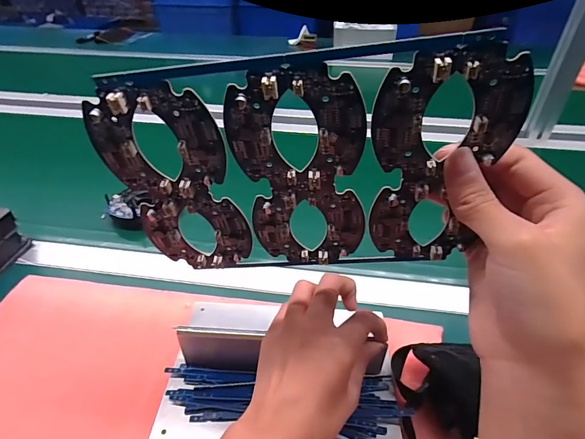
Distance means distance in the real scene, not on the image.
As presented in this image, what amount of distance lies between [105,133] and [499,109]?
0.18 metres

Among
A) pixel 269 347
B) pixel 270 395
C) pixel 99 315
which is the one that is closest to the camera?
pixel 270 395

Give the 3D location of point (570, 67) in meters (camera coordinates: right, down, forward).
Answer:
(0.520, -0.285, 0.677)

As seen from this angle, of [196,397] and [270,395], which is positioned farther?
[196,397]

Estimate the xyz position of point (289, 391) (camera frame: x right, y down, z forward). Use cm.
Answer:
(-0.2, 11.0, 23.1)

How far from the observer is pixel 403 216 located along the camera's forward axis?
209 mm

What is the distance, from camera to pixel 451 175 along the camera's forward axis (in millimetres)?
173

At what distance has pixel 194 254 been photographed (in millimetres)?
247

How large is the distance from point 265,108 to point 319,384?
17.1 cm

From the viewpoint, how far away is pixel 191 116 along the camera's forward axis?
17.1cm

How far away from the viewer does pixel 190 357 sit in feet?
1.08

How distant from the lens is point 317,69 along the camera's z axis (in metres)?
0.15

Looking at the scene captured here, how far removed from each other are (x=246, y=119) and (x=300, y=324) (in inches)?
5.82

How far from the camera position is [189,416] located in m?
0.30

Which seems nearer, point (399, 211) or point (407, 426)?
point (399, 211)

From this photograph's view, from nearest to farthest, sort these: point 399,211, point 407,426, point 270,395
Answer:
point 399,211 < point 270,395 < point 407,426

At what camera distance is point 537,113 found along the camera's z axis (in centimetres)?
73.9

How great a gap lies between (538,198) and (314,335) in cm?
15.2

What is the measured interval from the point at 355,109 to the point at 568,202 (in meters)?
0.11

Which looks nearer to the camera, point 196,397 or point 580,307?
point 580,307

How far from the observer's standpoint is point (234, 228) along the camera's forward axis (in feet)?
0.74

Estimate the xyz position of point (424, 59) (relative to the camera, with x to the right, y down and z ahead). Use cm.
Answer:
(5.4, -6.5, 14.7)

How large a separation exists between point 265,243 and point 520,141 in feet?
2.57
